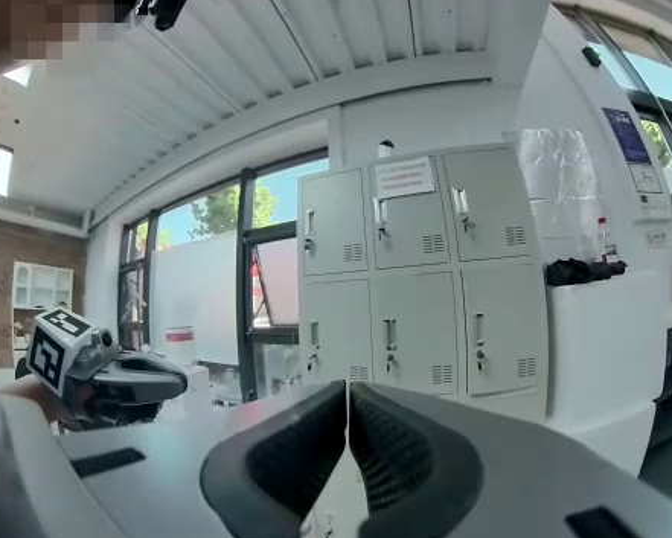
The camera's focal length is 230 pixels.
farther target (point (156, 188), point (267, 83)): point (156, 188)
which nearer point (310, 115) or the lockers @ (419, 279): lockers @ (419, 279)
